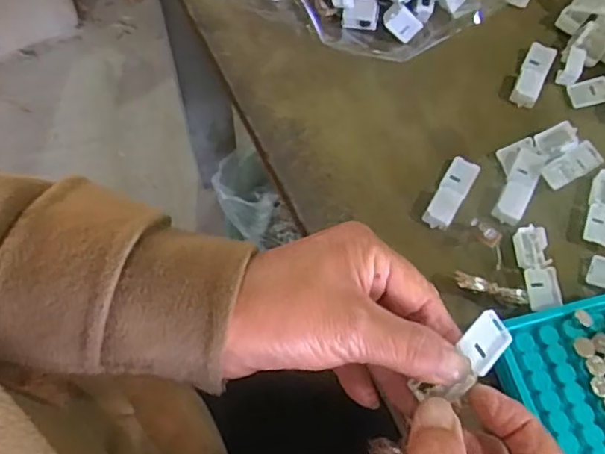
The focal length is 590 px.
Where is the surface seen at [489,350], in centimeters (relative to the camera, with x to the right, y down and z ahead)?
(8.9, 5.9, 28.0)

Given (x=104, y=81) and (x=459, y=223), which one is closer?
(x=459, y=223)

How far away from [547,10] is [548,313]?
263 millimetres

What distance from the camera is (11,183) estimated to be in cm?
26.9

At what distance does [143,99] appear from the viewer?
1250 millimetres

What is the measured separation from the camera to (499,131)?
423mm

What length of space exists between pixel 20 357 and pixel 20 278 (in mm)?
37

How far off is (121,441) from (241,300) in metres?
0.17

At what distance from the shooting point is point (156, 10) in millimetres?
1349

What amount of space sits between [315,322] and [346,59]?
0.26 m

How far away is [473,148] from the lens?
416 mm

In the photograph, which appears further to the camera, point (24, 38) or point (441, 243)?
point (24, 38)

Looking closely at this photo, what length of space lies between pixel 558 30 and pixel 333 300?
1.106 feet

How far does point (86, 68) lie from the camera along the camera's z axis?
127.9cm

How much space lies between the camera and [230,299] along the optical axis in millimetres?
238

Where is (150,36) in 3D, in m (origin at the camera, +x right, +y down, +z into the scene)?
(-0.333, -0.416, 1.291)

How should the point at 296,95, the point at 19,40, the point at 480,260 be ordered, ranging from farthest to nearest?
the point at 19,40, the point at 296,95, the point at 480,260

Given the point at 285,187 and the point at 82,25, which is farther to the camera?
the point at 82,25

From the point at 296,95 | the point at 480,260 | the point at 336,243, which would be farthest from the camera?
the point at 296,95

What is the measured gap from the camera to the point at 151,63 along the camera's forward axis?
1266 mm

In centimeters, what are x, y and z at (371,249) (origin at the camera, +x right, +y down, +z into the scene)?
(3.2, 1.0, 26.8)

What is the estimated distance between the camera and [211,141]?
3.317 ft

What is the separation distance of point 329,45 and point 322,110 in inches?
2.17
